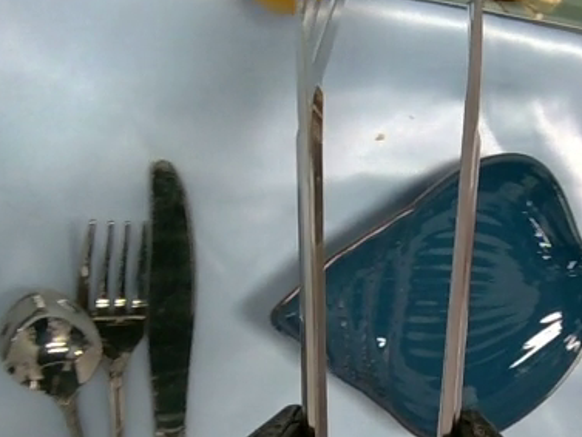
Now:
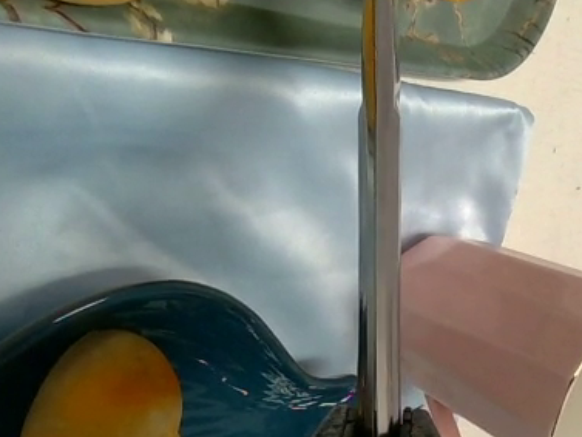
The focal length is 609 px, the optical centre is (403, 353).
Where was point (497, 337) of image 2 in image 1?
out of view
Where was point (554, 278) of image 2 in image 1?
out of view
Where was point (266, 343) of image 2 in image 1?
[564, 211]
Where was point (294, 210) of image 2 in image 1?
[578, 137]
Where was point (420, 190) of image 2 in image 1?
out of view
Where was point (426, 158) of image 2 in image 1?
out of view
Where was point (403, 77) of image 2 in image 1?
out of view
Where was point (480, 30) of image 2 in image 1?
out of view
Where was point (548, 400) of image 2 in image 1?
out of view
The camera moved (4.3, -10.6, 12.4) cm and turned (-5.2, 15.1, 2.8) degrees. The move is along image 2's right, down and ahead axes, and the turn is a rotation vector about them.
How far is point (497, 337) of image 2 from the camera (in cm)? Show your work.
Same point in image 1: out of view, so can't triangulate
Depth ~ 23.9 cm
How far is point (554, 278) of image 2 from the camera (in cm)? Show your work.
Same point in image 1: out of view, so can't triangulate
Depth ~ 24.2 cm
